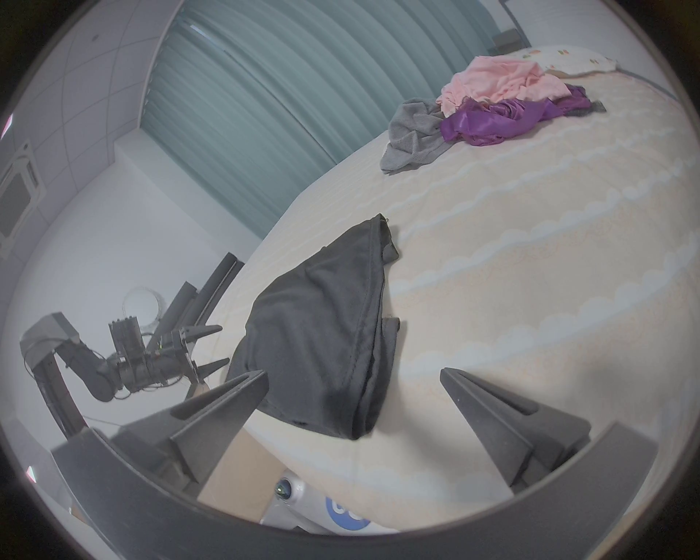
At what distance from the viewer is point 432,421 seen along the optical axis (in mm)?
90

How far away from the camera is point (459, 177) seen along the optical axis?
214mm

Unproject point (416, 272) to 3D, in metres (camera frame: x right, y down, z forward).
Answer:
(0.063, -0.007, 0.172)

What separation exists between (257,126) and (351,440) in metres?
2.137

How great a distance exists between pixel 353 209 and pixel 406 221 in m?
0.181

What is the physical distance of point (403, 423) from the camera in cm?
10.0

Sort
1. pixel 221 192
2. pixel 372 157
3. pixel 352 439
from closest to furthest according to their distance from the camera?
pixel 352 439 < pixel 372 157 < pixel 221 192

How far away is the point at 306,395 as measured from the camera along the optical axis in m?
0.147

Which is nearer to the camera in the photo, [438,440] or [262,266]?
[438,440]

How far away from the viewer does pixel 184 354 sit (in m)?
0.247

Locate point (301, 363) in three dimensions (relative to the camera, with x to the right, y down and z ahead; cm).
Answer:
(-4.7, 8.0, 17.2)

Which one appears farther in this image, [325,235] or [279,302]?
[325,235]

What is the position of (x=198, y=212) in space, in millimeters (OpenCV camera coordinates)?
(-1930, -866, 1940)

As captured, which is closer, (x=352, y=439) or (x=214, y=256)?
(x=352, y=439)

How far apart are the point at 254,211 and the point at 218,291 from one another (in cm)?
111.1

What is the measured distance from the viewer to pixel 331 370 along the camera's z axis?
0.483 feet

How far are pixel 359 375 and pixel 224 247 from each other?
2.666 metres

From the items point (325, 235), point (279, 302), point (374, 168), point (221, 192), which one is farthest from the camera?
point (221, 192)

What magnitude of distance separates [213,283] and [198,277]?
24.7cm

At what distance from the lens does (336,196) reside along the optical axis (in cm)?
56.6

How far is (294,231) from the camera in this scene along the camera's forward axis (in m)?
0.632

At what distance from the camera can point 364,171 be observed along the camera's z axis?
0.555 metres

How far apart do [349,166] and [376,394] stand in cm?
95.8
